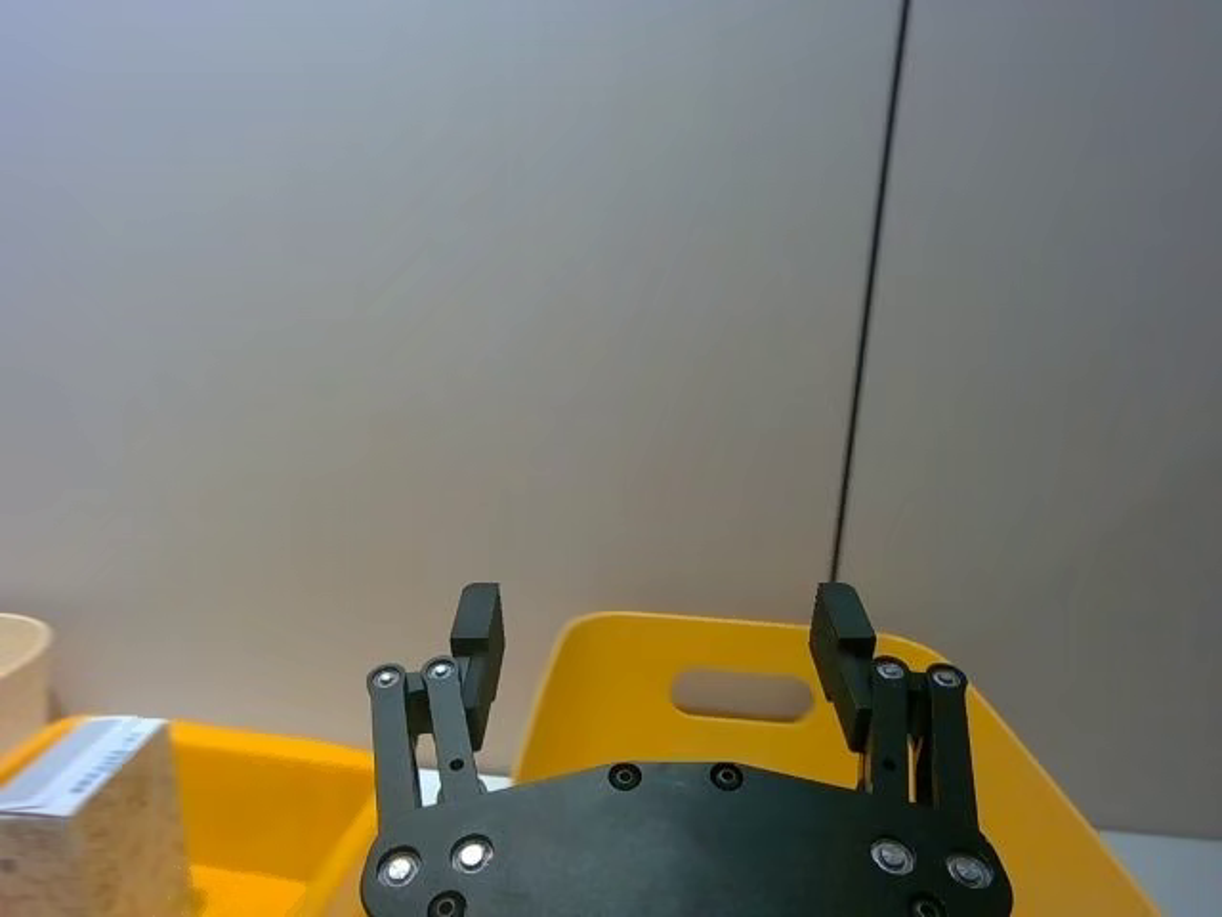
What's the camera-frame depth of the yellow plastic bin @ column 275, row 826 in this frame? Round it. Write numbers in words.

thirty-six centimetres

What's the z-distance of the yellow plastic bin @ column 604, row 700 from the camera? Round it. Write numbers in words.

forty-two centimetres

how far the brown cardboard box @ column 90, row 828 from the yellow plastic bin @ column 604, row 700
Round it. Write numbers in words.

twenty-four centimetres

